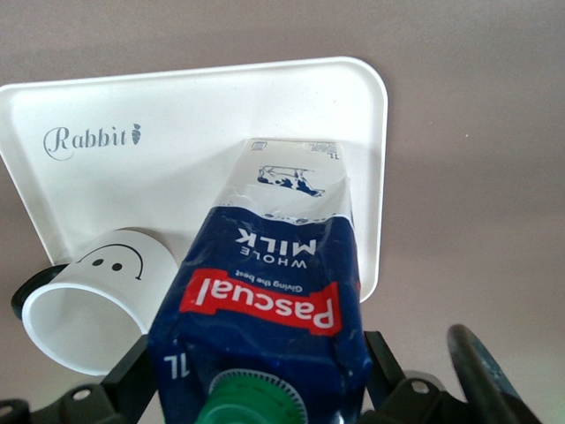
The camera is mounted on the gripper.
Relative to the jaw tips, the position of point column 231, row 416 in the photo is lower.
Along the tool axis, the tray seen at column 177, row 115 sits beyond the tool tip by 117mm.
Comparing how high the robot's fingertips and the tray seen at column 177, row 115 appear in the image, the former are lower.
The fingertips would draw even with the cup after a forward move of 132mm.
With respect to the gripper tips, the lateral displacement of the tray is 72mm left.
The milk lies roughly 50mm from the fingertips.
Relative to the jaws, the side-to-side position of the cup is 159mm left.
